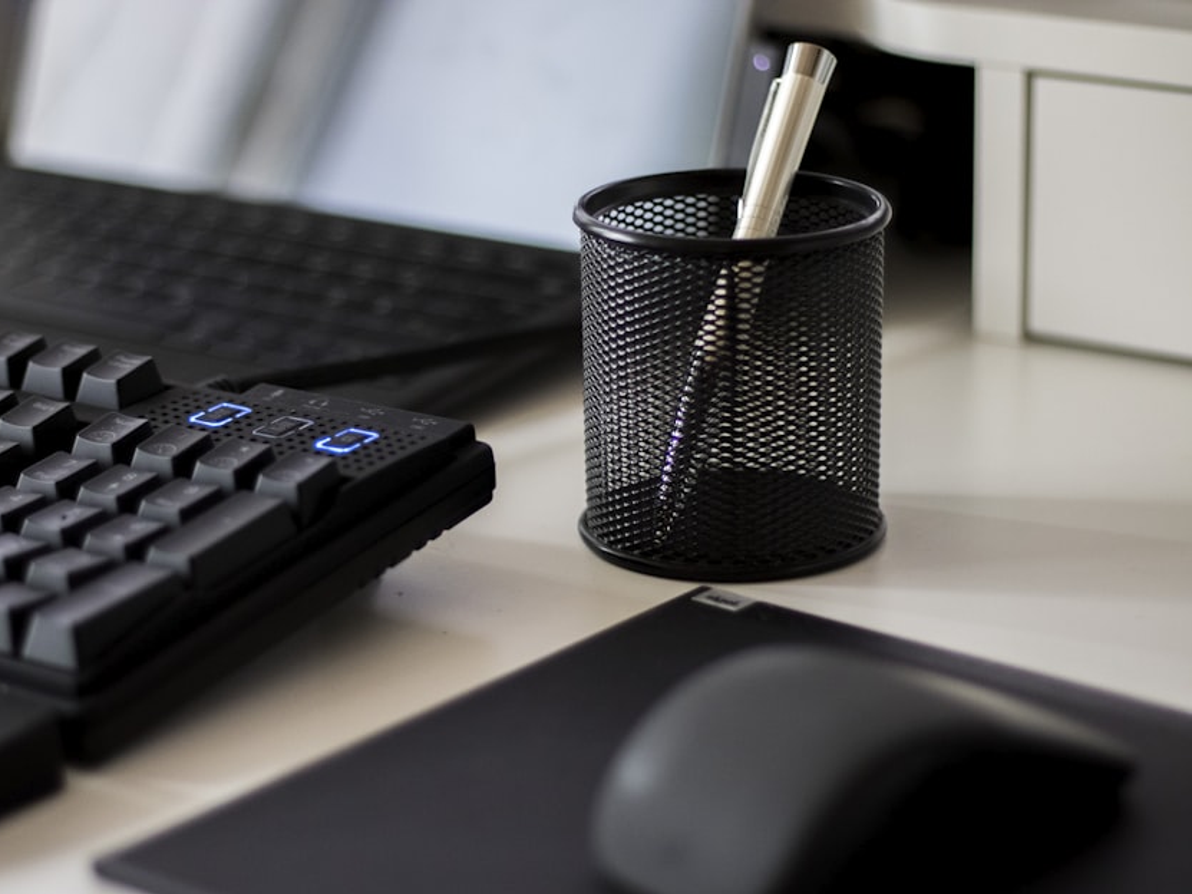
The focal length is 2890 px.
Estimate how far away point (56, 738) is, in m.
0.611
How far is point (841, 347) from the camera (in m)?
0.697
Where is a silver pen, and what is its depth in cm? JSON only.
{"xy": [743, 276], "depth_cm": 68.3}
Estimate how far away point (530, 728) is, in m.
0.629
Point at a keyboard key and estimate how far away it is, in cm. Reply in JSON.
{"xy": [98, 616], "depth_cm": 61.8}
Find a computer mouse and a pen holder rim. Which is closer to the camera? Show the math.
Computer mouse: pixel (842, 792), depth ≈ 54.0 cm
Pen holder rim: pixel (729, 187), depth ≈ 75.2 cm
Comparison: 54.0 < 75.2
Answer: computer mouse
